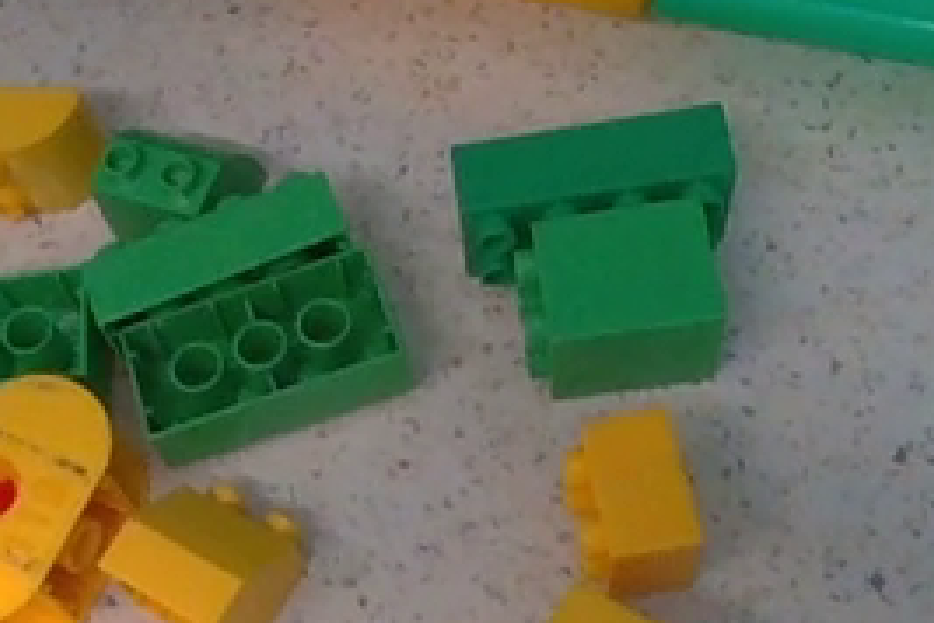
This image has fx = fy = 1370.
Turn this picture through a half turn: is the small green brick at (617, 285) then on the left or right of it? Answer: left
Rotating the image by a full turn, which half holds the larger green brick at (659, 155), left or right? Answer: right
